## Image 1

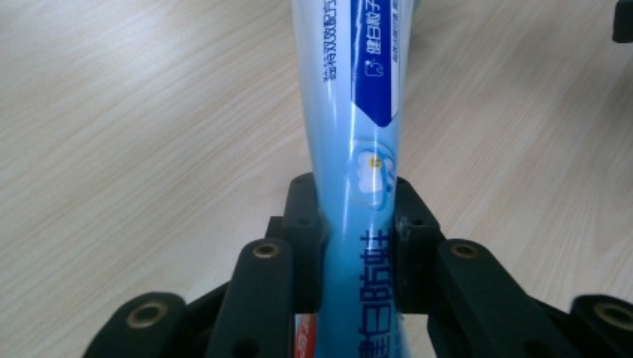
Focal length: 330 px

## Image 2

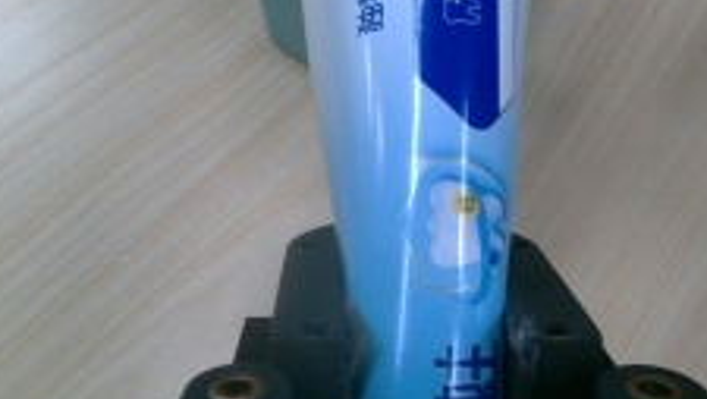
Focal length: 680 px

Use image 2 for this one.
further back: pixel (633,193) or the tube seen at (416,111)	Pixel (633,193)
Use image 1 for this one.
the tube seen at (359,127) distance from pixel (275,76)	18.1cm
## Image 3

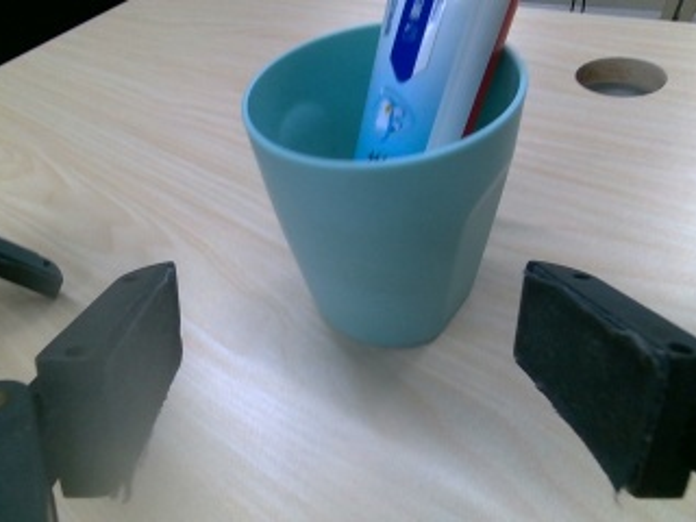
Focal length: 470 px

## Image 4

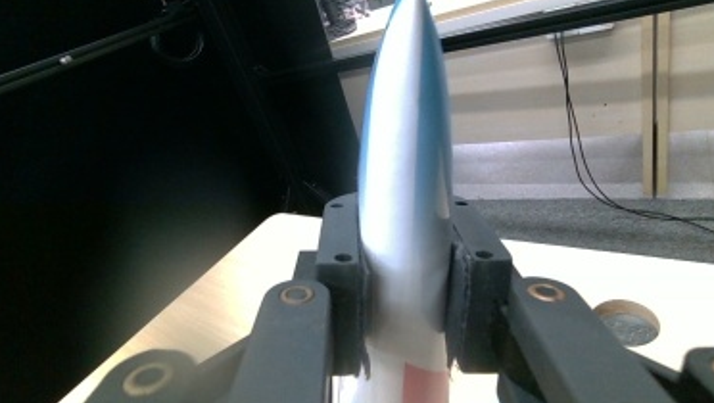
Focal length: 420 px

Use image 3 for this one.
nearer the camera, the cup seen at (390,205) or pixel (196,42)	The cup seen at (390,205)
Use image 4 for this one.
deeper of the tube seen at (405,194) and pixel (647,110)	Pixel (647,110)
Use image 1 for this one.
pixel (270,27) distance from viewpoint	26.9cm
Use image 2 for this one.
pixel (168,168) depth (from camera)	23.7cm
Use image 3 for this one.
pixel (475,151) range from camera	12.4cm
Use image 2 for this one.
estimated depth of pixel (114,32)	27.0cm
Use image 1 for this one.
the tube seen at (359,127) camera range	8.2cm
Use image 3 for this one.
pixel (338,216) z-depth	13.5cm
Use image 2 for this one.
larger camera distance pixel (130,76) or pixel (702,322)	Pixel (130,76)
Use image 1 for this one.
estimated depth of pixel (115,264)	17.7cm
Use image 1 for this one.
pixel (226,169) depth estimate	20.8cm
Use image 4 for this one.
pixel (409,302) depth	8.5cm
